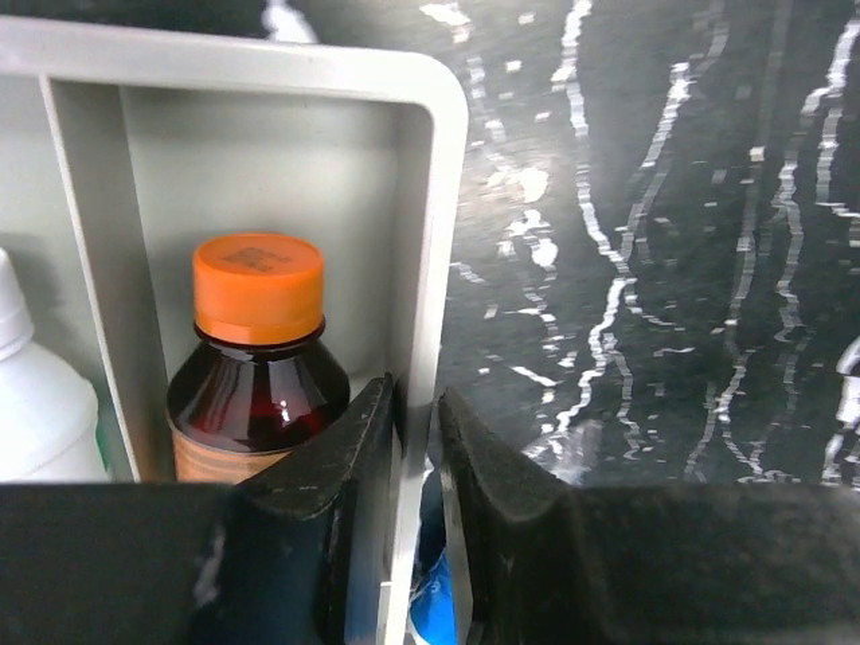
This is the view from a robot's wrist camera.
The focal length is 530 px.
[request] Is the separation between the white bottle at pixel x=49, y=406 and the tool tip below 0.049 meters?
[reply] nope
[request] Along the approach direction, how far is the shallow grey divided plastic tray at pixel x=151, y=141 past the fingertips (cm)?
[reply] 3.0 centimeters
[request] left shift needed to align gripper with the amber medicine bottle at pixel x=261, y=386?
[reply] yep
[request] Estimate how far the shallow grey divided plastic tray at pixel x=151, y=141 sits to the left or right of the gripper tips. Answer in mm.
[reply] 62 millimeters to the left
